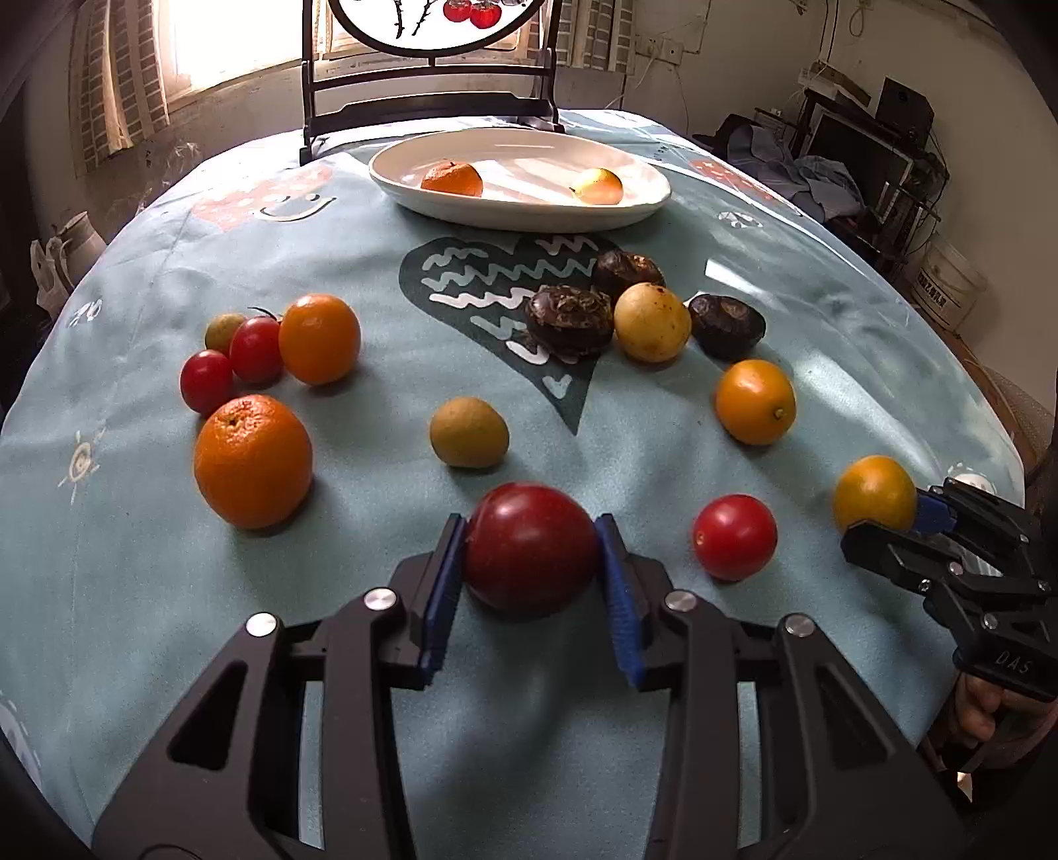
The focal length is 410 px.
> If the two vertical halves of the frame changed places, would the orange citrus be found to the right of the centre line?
no
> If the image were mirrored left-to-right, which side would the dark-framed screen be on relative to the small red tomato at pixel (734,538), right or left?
right
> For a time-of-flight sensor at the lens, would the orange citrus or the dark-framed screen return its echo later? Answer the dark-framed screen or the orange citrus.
the dark-framed screen
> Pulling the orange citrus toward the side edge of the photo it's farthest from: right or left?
left
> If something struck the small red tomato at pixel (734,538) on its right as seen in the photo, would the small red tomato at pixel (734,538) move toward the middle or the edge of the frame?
the middle
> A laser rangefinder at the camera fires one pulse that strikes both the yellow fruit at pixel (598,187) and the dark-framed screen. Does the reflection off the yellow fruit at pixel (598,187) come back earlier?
yes
